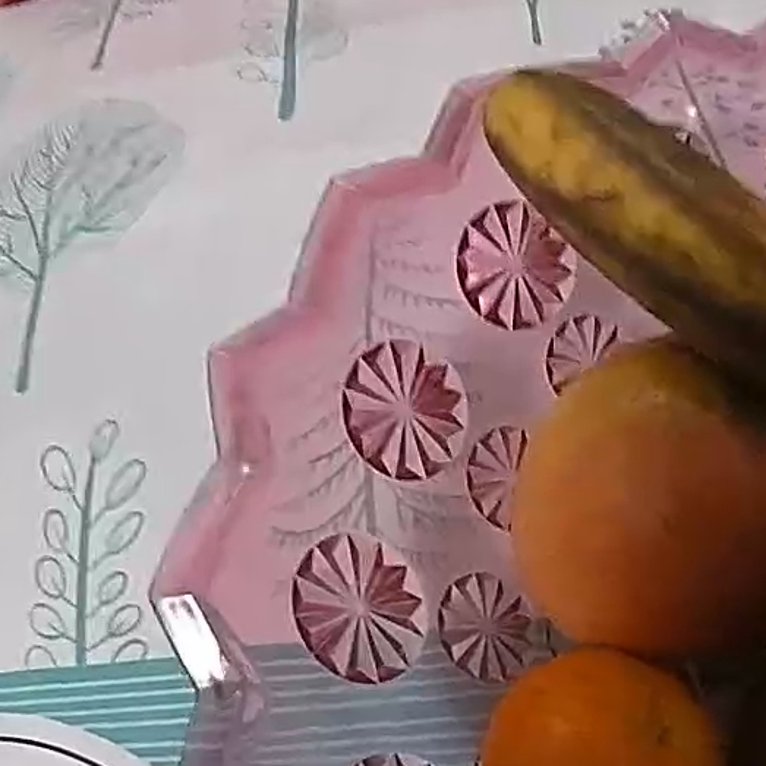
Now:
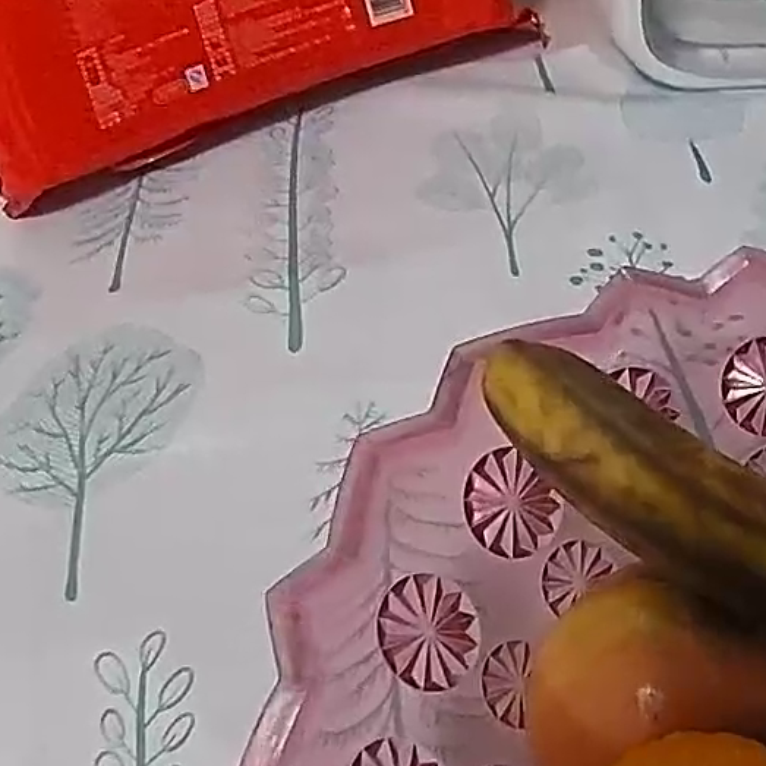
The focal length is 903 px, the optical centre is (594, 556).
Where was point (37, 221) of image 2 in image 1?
[21, 9]
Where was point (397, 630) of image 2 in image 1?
[367, 404]
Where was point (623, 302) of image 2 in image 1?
[658, 54]
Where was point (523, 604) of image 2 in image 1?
[522, 384]
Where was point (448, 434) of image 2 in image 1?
[442, 177]
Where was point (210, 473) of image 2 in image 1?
[181, 249]
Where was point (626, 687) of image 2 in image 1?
[638, 482]
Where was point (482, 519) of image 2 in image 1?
[478, 281]
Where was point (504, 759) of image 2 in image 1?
[488, 567]
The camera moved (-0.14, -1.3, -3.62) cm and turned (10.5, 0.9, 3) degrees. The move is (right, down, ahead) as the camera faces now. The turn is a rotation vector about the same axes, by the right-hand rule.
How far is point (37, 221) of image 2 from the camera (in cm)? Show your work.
Same point in image 1: (21, 9)
Lens distortion: too large to triangulate
Depth by eye ≈ 37.3 cm
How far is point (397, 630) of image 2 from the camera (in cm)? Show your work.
Same point in image 1: (367, 404)
Lens distortion: too large to triangulate
Depth by eye ≈ 21.1 cm
